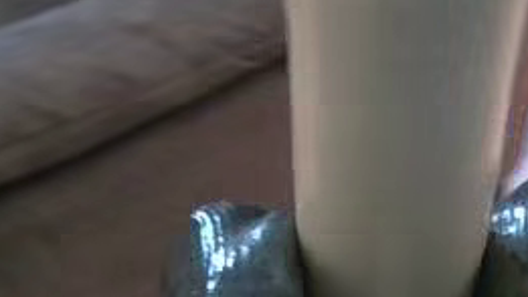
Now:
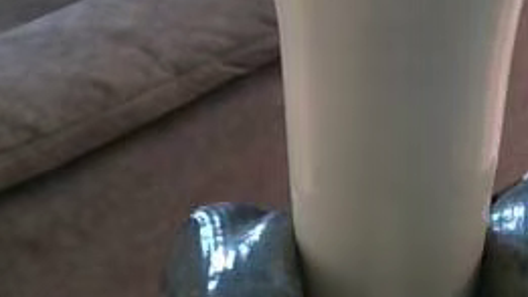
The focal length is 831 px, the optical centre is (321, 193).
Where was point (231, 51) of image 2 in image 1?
[244, 45]
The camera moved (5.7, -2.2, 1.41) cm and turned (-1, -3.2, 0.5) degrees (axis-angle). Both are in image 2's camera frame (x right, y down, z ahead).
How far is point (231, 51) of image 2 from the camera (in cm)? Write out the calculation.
Match in image 1: (244, 45)
Lens distortion: small
Corrected for the turn = (244, 45) rotated by (1, 3.2, -0.5) degrees = (289, 31)
Shift in x = 289 - 231 = 58 px
Pixels from centre = 289 - 321 = -32 px
Depth = (focal length × move right - pixels from centre × move ahead) / shift = (831 × 5.7 - (-32) × 1.41) / 58 = (4736.7 - (-45.12)) / 58 = 4781.82 / 58 = 82.4 cm
